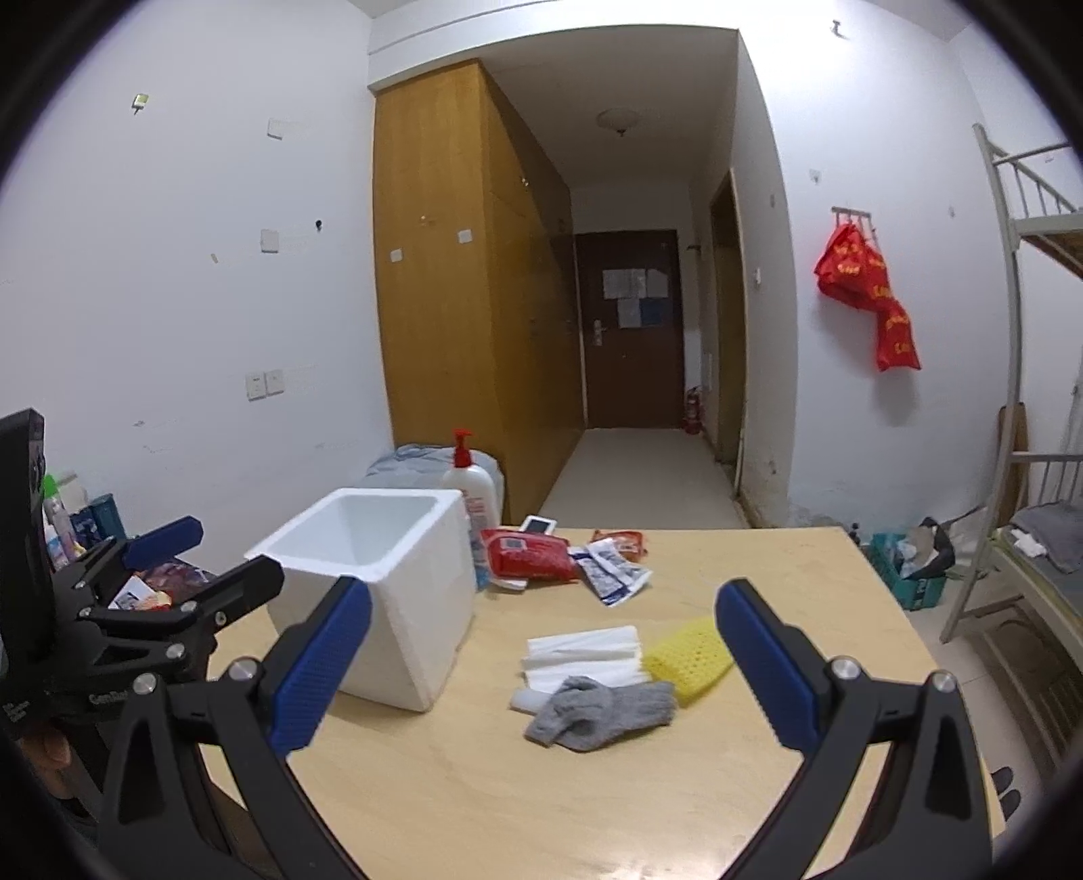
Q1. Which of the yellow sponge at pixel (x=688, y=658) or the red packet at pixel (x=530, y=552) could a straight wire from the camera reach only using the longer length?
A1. the red packet

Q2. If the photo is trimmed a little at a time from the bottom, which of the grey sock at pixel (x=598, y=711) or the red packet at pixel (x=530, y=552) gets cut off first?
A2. the grey sock

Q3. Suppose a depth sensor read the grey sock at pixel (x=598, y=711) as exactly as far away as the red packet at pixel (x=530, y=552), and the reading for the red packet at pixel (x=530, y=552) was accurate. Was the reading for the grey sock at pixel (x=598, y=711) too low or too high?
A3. too high

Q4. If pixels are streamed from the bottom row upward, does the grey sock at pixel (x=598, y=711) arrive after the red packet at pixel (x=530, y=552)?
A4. no

